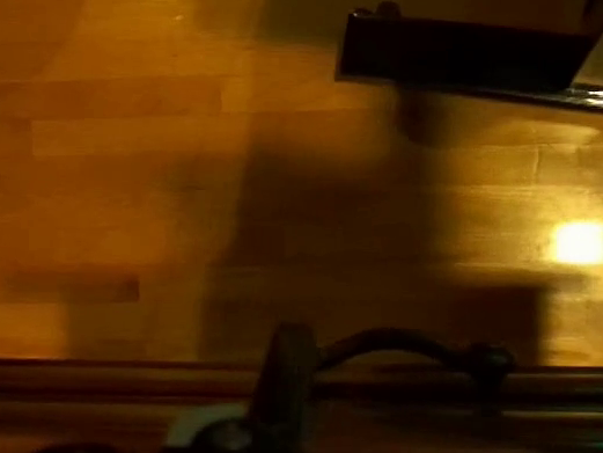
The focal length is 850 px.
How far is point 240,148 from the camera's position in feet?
3.84

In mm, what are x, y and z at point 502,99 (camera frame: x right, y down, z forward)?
(245, -155, 1023)

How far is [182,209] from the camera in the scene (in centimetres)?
118.6

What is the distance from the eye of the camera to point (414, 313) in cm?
111.7

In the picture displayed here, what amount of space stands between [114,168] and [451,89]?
19.06 inches

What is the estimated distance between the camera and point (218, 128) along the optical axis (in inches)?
46.30

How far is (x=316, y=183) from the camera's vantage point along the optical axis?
3.763 feet

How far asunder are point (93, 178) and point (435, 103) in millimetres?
484

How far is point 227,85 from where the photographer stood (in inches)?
46.19

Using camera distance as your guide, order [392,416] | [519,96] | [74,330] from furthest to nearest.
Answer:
1. [74,330]
2. [519,96]
3. [392,416]

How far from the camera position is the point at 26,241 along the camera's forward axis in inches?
48.59

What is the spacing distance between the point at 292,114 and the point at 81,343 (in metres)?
0.44

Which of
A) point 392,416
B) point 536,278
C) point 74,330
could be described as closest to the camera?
point 392,416

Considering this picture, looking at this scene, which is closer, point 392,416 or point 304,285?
point 392,416

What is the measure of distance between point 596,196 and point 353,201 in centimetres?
31.7

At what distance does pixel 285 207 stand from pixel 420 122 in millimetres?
215

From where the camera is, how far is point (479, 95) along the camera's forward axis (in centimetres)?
103.3

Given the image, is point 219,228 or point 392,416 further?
point 219,228

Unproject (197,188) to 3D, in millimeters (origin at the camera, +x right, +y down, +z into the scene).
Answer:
(-140, -51, 1182)

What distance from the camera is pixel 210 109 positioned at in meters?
1.18

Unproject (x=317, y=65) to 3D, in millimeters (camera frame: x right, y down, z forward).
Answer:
(23, -214, 1147)

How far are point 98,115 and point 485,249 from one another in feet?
1.84

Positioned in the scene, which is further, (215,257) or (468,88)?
(215,257)
